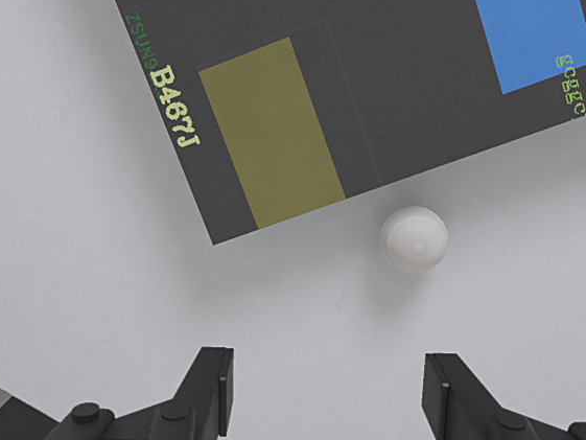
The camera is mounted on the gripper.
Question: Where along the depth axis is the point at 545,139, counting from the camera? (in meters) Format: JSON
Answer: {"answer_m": 0.231}

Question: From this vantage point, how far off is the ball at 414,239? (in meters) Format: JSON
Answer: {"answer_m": 0.215}

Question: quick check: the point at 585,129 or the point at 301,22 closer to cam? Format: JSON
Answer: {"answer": "point at 301,22"}

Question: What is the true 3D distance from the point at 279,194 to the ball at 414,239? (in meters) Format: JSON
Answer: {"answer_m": 0.052}

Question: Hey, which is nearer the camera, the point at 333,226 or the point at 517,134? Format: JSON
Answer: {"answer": "point at 517,134"}

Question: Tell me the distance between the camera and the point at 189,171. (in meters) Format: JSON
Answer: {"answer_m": 0.209}

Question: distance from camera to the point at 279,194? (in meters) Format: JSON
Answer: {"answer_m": 0.209}

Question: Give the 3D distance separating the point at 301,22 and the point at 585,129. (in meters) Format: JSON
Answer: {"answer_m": 0.120}

